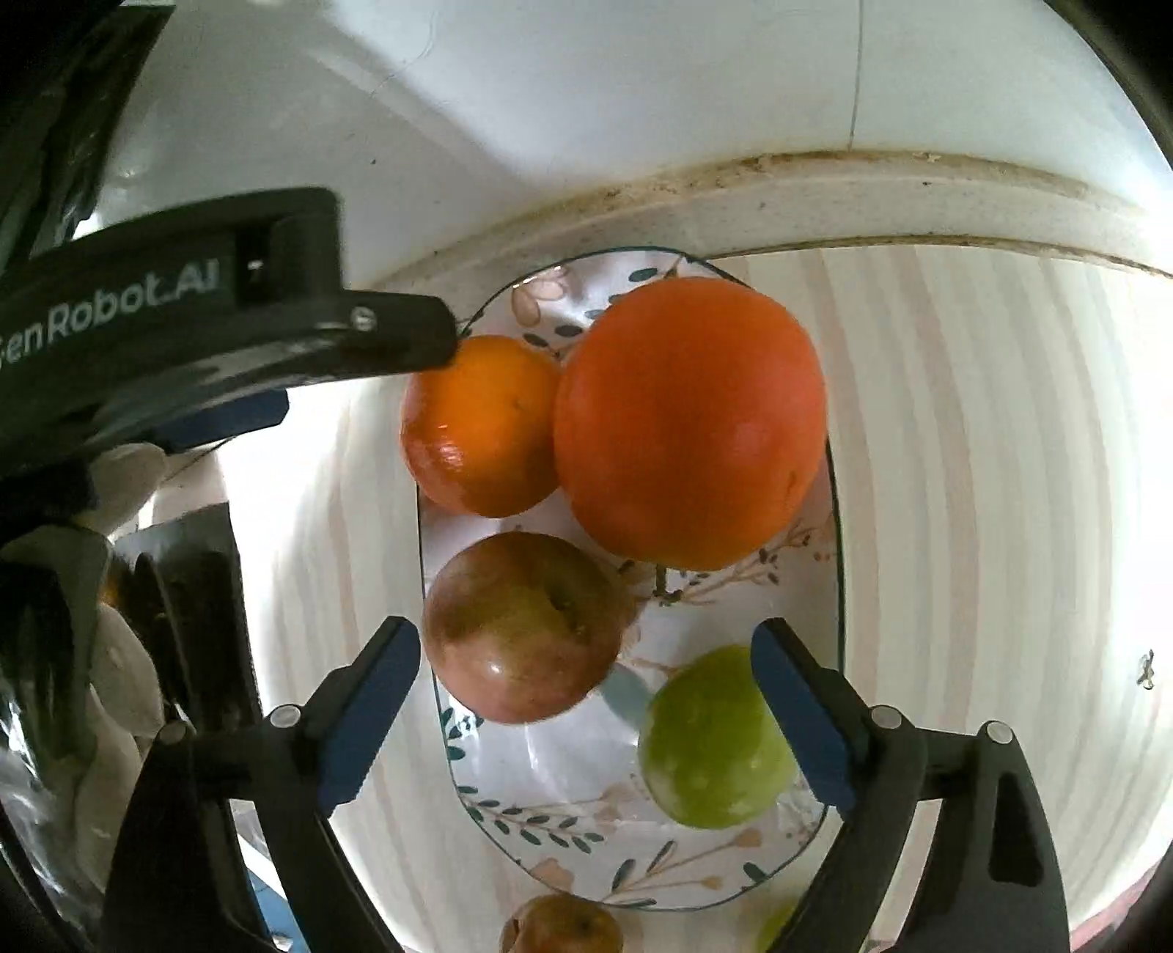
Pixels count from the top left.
In the real scene, the oval floral plate at (559,795) and the green fruit at (715,752) are separated by 10 centimetres, point to point.
To grasp the brownish-red apple at (527,620), the gripper must open about 6 centimetres.
The straight-line distance between the brownish-red apple at (527,620) and the bright orange at (690,415) is 7 centimetres.
